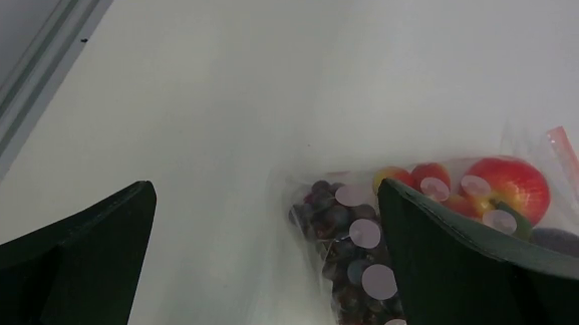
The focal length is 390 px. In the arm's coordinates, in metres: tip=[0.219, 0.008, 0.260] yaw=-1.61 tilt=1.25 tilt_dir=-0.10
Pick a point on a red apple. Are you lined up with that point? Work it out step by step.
Red apple: at (509, 180)
Going straight down, the gripper lands at: (222, 252)
Gap right in the picture ~ 0.263 m
Gap up in the picture ~ 0.064 m
Picture right, in the arm's axes = (cos(yaw), sin(yaw)) = (cos(-1.61), sin(-1.61)) = (-0.039, -0.999)
Picture up, in the arm's axes = (-sin(yaw), cos(yaw)) = (0.999, -0.039)
Move = gap right * picture right + gap up * picture up = 0.263 * (-0.039, -0.999) + 0.064 * (0.999, -0.039) = (0.054, -0.265) m
Goal = tip + move = (0.219, 0.008) + (0.054, -0.265) = (0.273, -0.257) m
Distance to move = sqrt(0.054**2 + (-0.265)**2) = 0.270 m
Lined up (within 0.02 m)? 0.270 >= 0.02, so no
